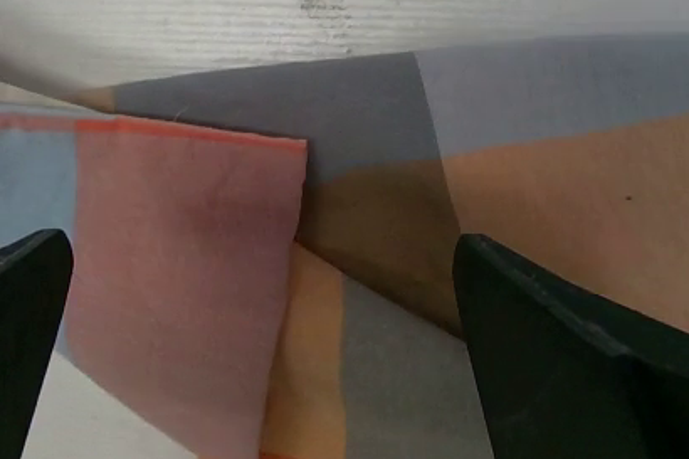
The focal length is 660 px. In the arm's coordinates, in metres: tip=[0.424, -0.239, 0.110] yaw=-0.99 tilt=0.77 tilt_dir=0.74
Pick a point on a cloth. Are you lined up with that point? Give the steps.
Cloth: pixel (264, 219)
Spot straight below the gripper: (297, 202)
Gap right in the picture: about -0.010 m
Gap up in the picture: about -0.006 m
Picture right, in the arm's axes = (cos(yaw), sin(yaw)) = (cos(-0.99), sin(-0.99)) = (0.549, -0.836)
Picture up, in the arm's axes = (-sin(yaw), cos(yaw)) = (0.836, 0.549)
Move = gap right * picture right + gap up * picture up = -0.010 * (0.549, -0.836) + (-0.006) * (0.836, 0.549) = (-0.011, 0.005) m
New position = tip + move = (0.424, -0.239) + (-0.011, 0.005) = (0.413, -0.234) m
Length of the move = sqrt((-0.011)^2 + 0.005^2) = 0.012 m
Lined up (within 0.02 m)? 0.012 < 0.02, so yes
